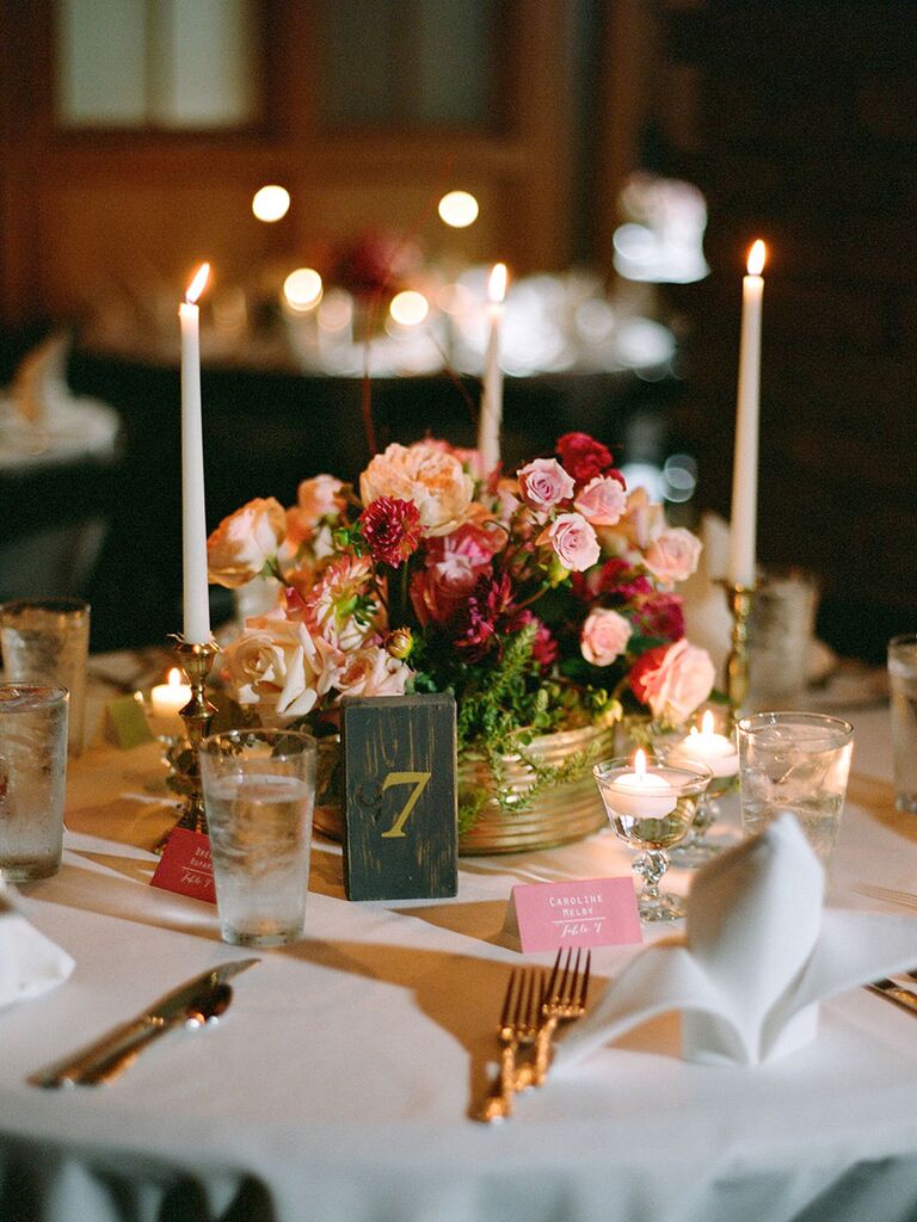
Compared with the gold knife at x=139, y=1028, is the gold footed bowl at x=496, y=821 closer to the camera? nope
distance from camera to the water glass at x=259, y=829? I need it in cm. That's 142.5 centimetres.
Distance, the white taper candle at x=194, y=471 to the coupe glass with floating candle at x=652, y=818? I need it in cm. Close to 38.3 centimetres.
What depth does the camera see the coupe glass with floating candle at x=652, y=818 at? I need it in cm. Roughly 151.0 centimetres from the viewpoint.
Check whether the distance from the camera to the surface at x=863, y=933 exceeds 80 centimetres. yep
